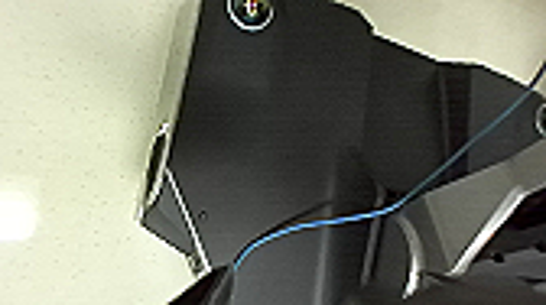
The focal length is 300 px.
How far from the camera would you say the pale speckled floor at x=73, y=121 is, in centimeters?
The depth is 54.1 cm.
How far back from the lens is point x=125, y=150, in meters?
Looks like 0.566 m.
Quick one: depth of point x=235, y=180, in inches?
Depth: 12.1 in.
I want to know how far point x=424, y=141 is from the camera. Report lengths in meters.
It's about 0.458 m away.
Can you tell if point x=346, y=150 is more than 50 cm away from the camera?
No
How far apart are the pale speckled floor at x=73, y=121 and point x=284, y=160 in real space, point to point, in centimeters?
roughly 44.1 cm
